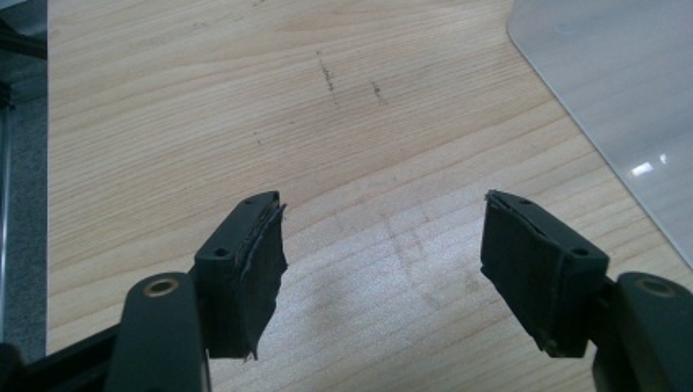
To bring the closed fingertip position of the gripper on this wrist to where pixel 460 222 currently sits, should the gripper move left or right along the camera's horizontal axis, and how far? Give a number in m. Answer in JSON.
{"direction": "right", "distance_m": 0.036}

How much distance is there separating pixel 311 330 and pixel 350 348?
1.6cm

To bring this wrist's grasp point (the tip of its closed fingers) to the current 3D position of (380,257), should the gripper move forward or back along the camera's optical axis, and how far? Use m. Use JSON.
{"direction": "forward", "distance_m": 0.029}

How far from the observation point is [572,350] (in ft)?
0.237

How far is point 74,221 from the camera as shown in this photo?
0.532ft

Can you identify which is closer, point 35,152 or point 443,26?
point 443,26

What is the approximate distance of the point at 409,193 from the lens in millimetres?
152

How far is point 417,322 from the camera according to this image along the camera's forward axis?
130mm

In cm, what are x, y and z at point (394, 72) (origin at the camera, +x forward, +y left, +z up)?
(17.9, -2.5, 6.2)

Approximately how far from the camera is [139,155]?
17.4 centimetres

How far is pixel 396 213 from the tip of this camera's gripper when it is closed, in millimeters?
38

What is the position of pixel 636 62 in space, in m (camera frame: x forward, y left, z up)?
(0.166, -0.138, 0.063)

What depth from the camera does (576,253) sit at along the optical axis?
67mm

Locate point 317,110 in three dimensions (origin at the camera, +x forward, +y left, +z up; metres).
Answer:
(0.175, 0.014, 0.042)

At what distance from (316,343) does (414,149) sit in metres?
0.091

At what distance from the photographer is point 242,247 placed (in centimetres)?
7.2

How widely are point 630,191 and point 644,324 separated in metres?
0.114

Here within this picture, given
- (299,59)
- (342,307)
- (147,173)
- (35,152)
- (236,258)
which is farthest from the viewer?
(35,152)

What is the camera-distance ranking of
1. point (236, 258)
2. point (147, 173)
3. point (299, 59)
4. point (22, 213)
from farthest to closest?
point (22, 213)
point (299, 59)
point (147, 173)
point (236, 258)

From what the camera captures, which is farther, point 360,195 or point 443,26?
point 443,26

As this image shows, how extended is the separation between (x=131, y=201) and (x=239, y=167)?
0.172 ft

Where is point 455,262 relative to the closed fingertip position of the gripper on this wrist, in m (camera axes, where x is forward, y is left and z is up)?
(0.025, -0.032, -0.020)

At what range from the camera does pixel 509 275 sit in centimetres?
8.7

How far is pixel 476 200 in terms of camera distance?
5.80 inches

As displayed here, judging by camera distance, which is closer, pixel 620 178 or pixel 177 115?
pixel 620 178

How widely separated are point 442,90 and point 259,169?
0.096m
